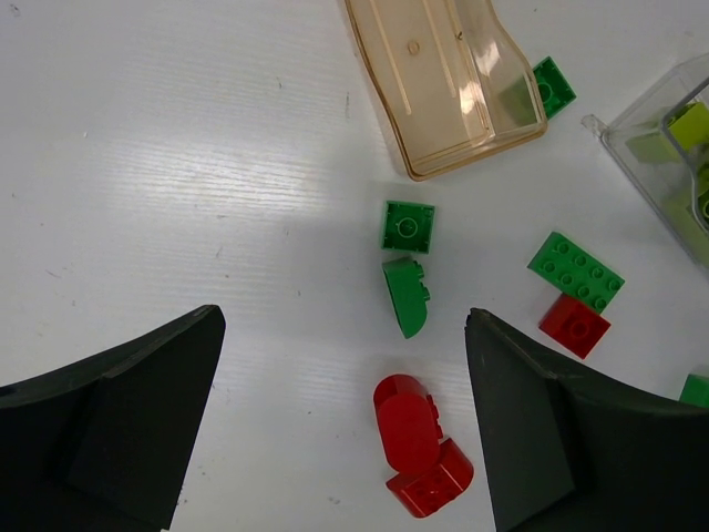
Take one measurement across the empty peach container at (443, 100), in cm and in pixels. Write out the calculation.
True span ~ 9.7 cm
Opposite edges: (375, 93), (513, 42)
Apparent span = sqrt((513 - 375)**2 + (93 - 42)**2) = 147 px
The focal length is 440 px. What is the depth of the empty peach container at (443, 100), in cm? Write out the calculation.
Distance from the camera = focal length * true span / apparent span = 440 * 9.7 / 147 = 29.0 cm
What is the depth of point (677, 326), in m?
0.33
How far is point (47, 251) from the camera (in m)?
0.30
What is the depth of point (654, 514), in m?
0.06
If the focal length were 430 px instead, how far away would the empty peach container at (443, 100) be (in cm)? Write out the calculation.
Distance from the camera = focal length * true span / apparent span = 430 * 9.7 / 147 = 28.4 cm
